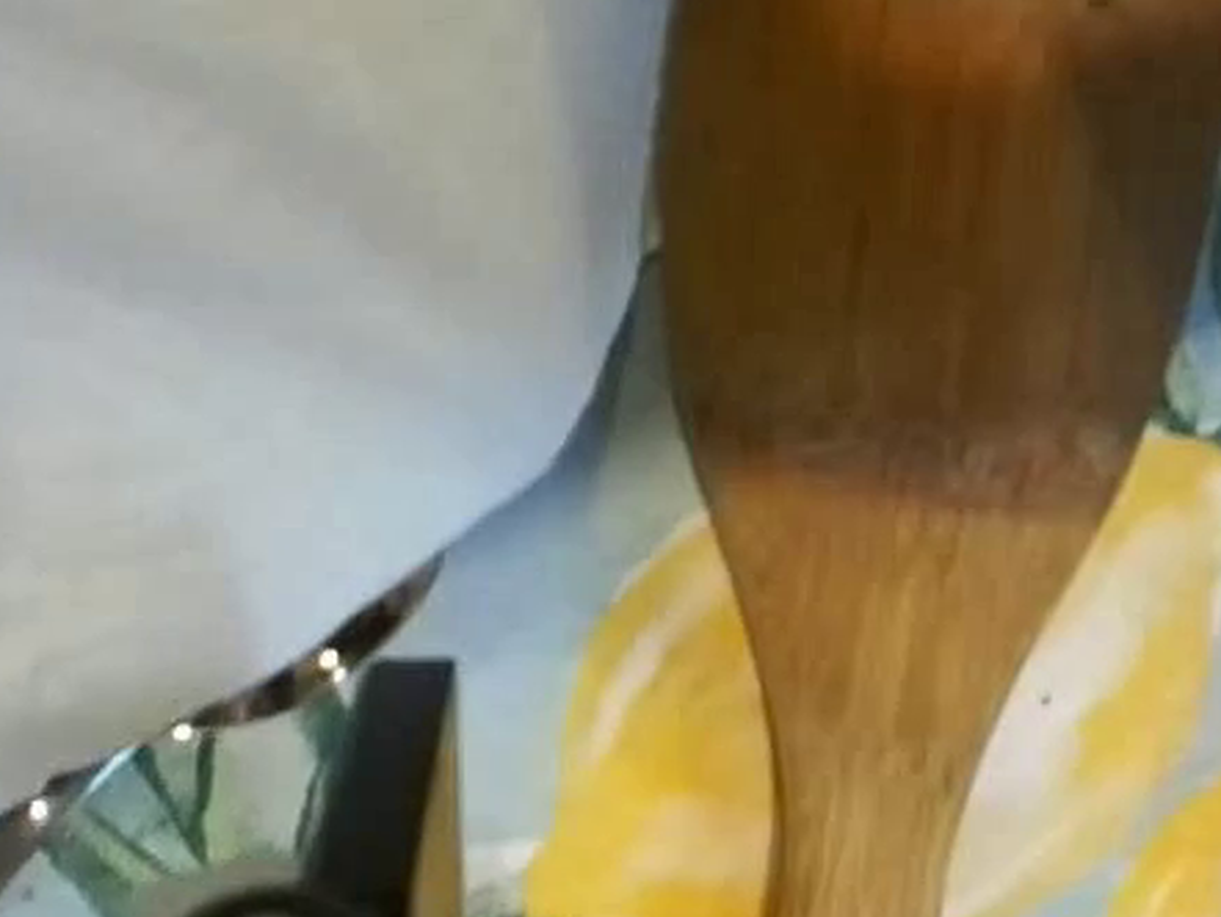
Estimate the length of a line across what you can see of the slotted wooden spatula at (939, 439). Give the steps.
True span ≈ 5.2 cm
Edges: (674, 393), (1126, 473)
Span in pixels = √((1126 − 674)² + (473 − 393)²) = 459 px
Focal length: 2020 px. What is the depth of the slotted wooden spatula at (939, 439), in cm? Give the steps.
Depth = focal length × true span ÷ span in pixels = 2020 × 5.2 ÷ 459 = 22.9 cm
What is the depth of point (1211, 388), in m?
0.237
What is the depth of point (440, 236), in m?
0.171
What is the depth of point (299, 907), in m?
0.117
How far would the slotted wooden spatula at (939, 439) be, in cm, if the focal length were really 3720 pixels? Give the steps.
Depth = focal length × true span ÷ span in pixels = 3720 × 5.2 ÷ 459 = 42.1 cm
